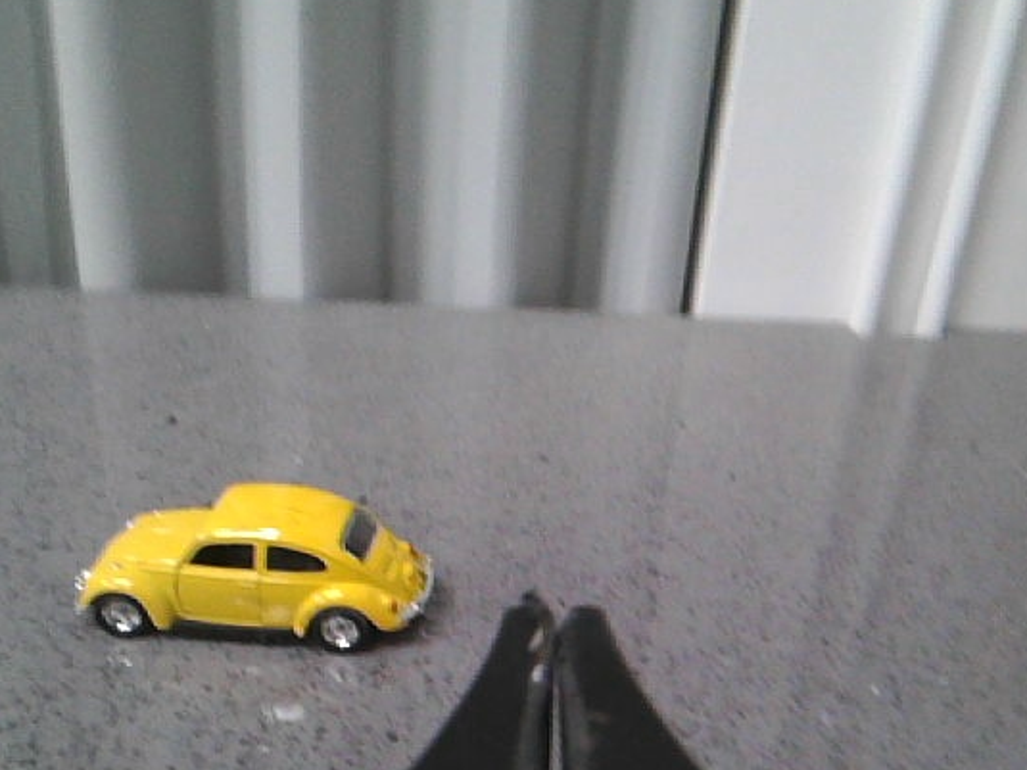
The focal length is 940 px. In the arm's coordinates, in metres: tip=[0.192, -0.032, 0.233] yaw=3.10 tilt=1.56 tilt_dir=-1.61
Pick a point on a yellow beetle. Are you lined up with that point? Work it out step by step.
Yellow beetle: pixel (283, 555)
Going straight down, the gripper lands: below the image
Offset right in the image ≈ -0.083 m
Offset up in the image ≈ 0.165 m
Image right, in the arm's axes = (cos(yaw), sin(yaw)) = (cos(3.10), sin(3.10)) = (-0.999, 0.042)
Image up, in the arm's axes = (-sin(yaw), cos(yaw)) = (-0.042, -0.999)
Move = offset right × image right + offset up × image up = -0.083 × (-0.999, 0.042) + 0.165 × (-0.042, -0.999) = (0.076, -0.168) m
Goal = tip + move = (0.192, -0.032) + (0.076, -0.168) = (0.268, -0.200) m
Length of the move = √(0.076² + (-0.168)²) = 0.184 m
Lined up (within 0.02 m)? 0.184 ≥ 0.02, so no
